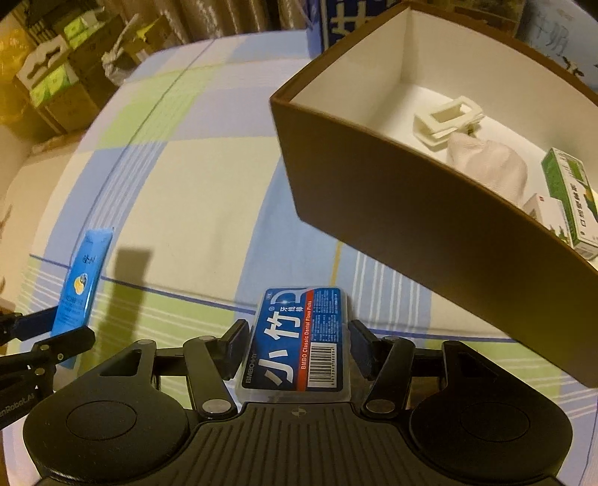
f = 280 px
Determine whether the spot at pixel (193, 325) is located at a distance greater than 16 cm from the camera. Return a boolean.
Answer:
true
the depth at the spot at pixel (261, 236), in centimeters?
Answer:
The depth of the spot at pixel (261, 236) is 22.5 cm.
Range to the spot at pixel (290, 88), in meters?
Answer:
The camera sees the spot at pixel (290, 88) at a depth of 0.123 m.
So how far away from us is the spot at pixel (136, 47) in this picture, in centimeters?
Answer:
In this image, the depth of the spot at pixel (136, 47) is roughly 62.9 cm.
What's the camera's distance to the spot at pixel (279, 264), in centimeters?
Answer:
In camera coordinates, the spot at pixel (279, 264) has a depth of 21.5 cm.
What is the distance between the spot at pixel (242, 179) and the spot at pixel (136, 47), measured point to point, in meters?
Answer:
Straight-line distance, the spot at pixel (242, 179) to the spot at pixel (136, 47): 0.907 m.
